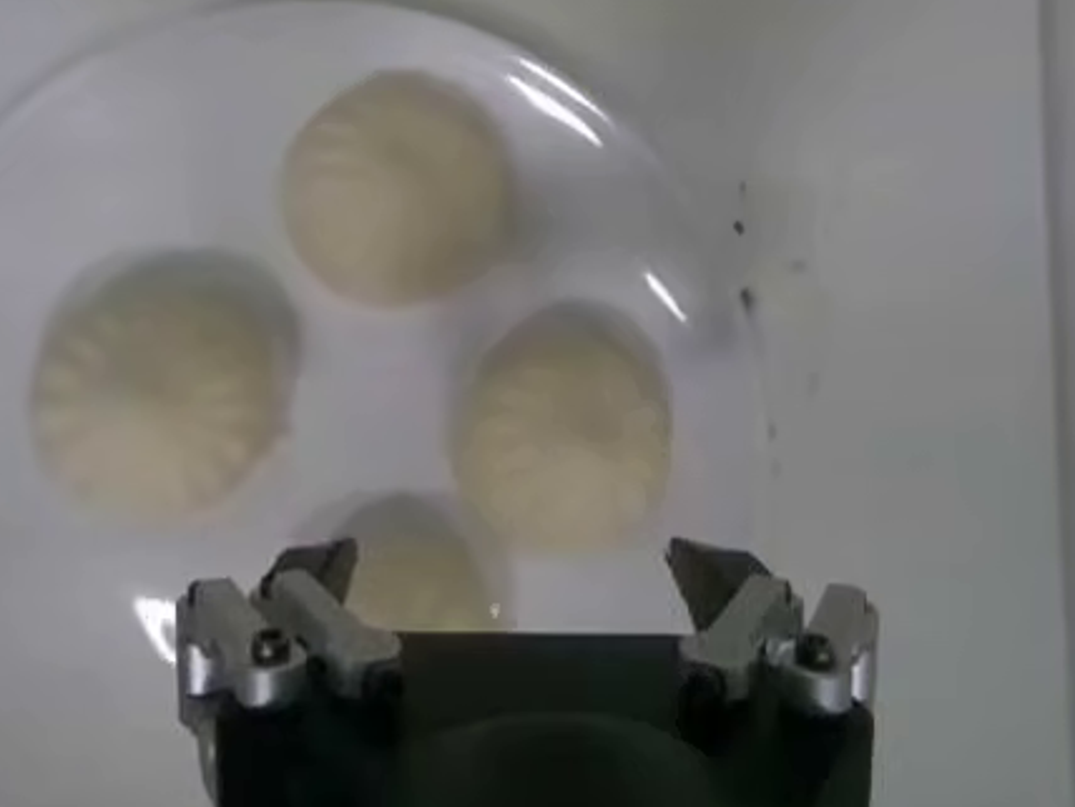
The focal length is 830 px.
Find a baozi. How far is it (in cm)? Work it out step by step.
Position in the image: (563, 426)
Edges: (561, 305), (561, 554)
Size in pixels = 554 - 305 = 249 px
True size ~ 9.1 cm
Distance = focal length * true size / size in pixels = 830 * 9.1 / 249 = 30.3 cm
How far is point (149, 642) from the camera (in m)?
0.277
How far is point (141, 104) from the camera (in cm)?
27.8
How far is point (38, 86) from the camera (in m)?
0.282
